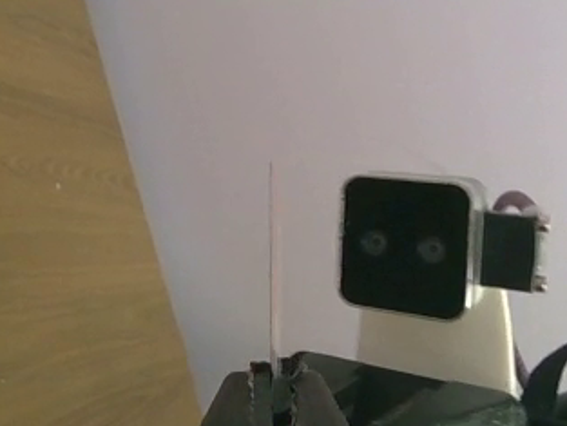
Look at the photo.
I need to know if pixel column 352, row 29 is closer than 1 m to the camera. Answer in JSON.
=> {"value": true}
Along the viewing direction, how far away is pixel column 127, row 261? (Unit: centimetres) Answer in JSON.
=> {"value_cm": 67.7}
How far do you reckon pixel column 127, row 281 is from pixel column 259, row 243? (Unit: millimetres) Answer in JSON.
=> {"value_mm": 162}
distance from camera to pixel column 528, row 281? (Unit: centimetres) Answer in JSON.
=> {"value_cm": 21.0}
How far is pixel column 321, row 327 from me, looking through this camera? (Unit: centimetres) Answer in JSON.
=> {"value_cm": 75.0}
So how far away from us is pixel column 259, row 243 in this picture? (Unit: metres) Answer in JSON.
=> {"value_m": 0.768}
